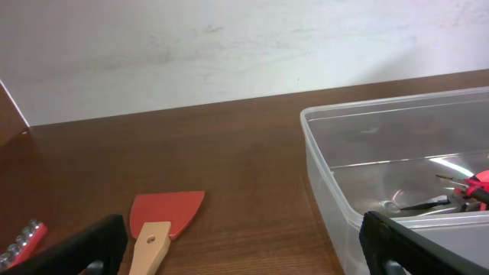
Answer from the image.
(1) Is the screwed cream handle at 153,241 or the container at 383,142 located closer to the gripper's fingertips?
Solution: the screwed cream handle
(2) How do I get the scraper at 163,211 to the location of the container at 383,142? Answer in camera directions: left/right, up/down, forward/back. (Unit: cm) A rough figure will do.
Solution: 30 cm to the right; 9 cm up; 3 cm forward
